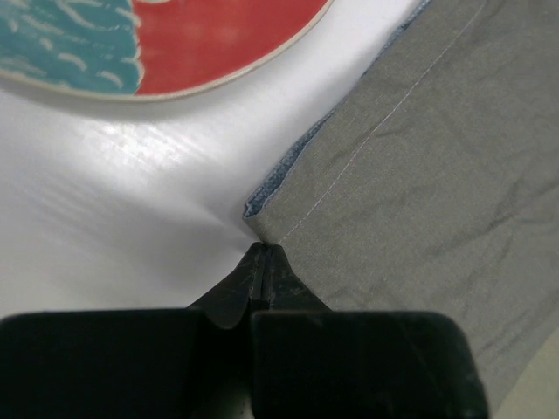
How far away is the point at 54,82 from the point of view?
121 mm

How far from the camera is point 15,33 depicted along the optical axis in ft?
0.402

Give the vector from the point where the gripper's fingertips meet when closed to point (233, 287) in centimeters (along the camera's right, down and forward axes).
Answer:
(-0.8, 0.4, -5.3)

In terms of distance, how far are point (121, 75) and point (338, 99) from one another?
0.104m

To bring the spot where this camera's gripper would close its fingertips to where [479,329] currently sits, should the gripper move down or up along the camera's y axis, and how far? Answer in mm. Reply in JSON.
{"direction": "down", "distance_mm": 55}

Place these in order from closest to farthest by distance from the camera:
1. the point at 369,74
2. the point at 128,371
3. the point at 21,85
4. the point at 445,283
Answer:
the point at 128,371 → the point at 21,85 → the point at 369,74 → the point at 445,283

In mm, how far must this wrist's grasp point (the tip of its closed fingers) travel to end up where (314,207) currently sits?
40

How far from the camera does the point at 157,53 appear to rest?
0.137m

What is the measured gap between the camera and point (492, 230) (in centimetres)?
21.1

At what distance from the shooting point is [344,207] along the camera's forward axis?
181 mm

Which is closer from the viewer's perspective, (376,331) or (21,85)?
(376,331)

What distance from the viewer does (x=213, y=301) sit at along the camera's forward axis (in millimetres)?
86

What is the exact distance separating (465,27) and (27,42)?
8.56 inches

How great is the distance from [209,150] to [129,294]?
0.075m

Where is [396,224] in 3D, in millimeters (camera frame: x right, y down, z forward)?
(64, 6, 191)

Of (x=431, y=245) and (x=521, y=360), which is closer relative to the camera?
(x=431, y=245)

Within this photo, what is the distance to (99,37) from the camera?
0.434 feet

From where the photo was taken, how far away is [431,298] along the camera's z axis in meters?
0.200

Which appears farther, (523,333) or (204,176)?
(523,333)

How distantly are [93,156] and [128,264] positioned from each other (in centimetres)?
5.0

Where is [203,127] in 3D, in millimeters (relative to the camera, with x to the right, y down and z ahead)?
(-37, -41, 160)

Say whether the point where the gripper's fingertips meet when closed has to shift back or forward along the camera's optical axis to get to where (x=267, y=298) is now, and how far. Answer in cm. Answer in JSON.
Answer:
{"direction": "back", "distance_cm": 6.2}

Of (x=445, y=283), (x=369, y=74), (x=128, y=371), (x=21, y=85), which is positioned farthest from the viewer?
(x=445, y=283)

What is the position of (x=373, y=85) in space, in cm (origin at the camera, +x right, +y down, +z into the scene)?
(4.9, -6.9, 18.2)

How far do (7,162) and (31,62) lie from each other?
43 mm

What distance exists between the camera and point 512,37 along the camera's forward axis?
0.206 metres

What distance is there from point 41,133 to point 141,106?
42 mm
